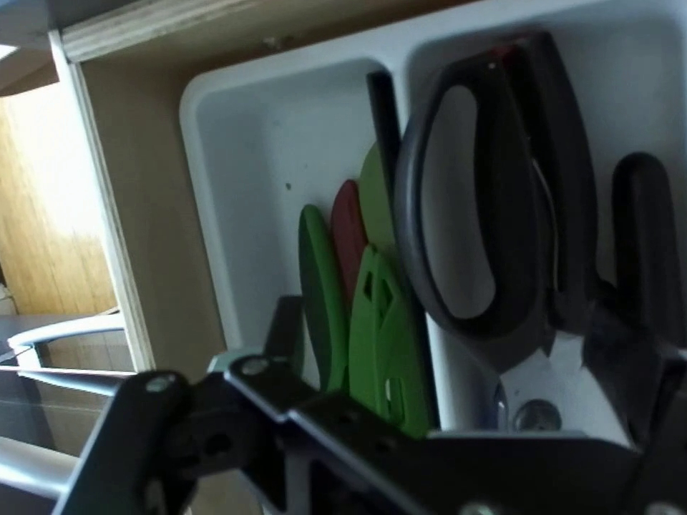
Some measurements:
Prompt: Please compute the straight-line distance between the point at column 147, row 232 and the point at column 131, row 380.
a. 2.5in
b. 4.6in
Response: b

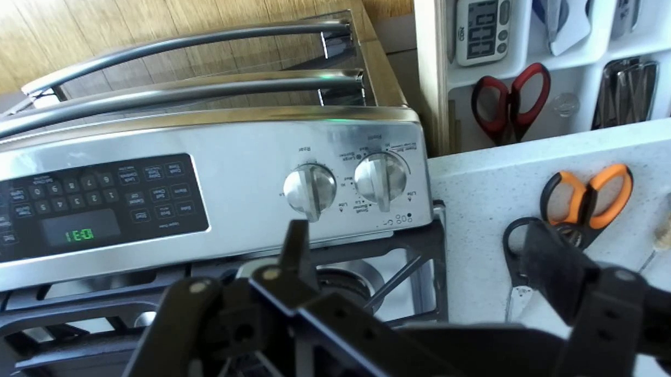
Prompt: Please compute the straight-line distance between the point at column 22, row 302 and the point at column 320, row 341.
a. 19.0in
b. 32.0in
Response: a

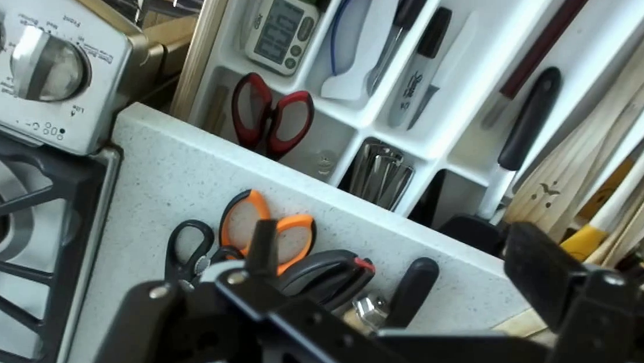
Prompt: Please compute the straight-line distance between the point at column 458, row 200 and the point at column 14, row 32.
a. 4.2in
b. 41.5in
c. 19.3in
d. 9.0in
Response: c

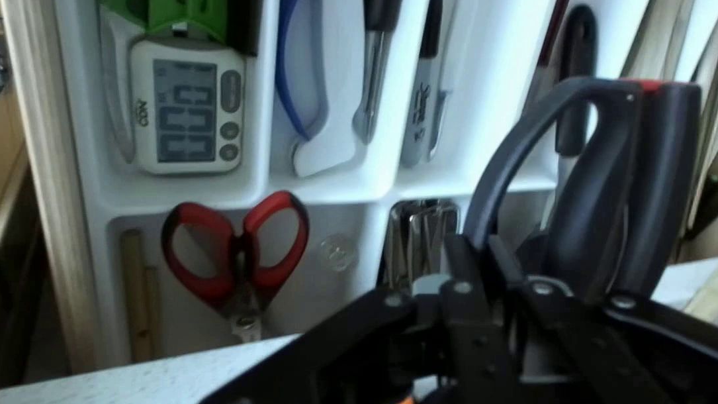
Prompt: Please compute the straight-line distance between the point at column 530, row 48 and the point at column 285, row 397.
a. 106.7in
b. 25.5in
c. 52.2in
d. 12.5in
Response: d

